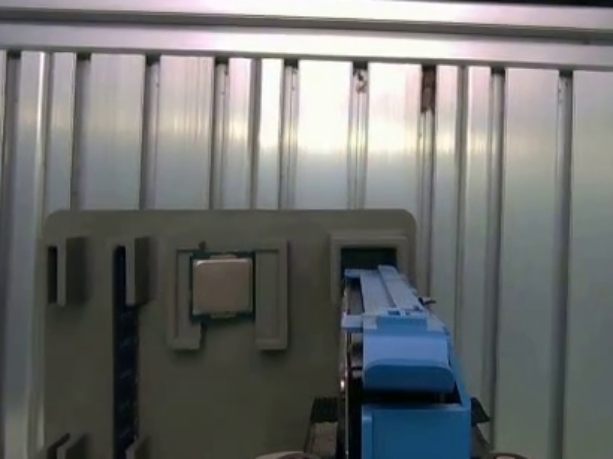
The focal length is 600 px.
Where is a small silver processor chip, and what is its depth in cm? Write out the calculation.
Pixel: (222, 284)
Opposite edges: (222, 254), (222, 317)
Span in the image = 317 - 254 = 63 px
True span ~ 3.4 cm
Depth = focal length * true span / span in the image = 600 * 3.4 / 63 = 32.4 cm
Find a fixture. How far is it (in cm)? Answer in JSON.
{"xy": [88, 356], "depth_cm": 32.9}
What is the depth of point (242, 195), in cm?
34.2
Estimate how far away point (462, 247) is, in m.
0.343
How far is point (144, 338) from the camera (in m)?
0.330
